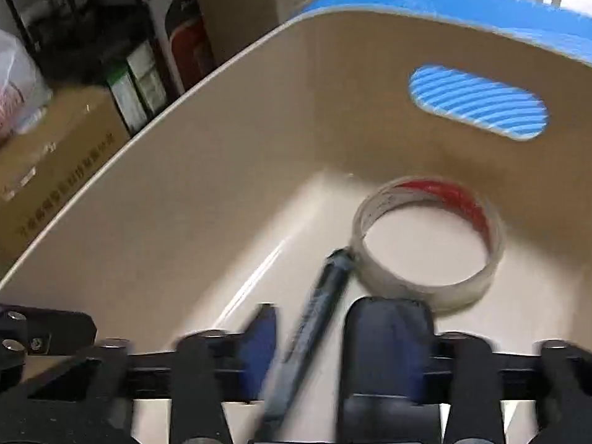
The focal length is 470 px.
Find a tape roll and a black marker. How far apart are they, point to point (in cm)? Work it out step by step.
Tape roll: pixel (400, 192), depth ≈ 28.7 cm
Black marker: pixel (338, 267), depth ≈ 26.5 cm
Gap in the image plane ≈ 5.8 cm
Depth gap = 28.7 − 26.5 = 2.2 cm
Total distance = √(gap in the image plane² + depth gap²) = √(5.8² + 2.2²) = 6.2 cm
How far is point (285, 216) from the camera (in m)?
0.29
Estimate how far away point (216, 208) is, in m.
0.24
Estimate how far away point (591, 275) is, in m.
0.22
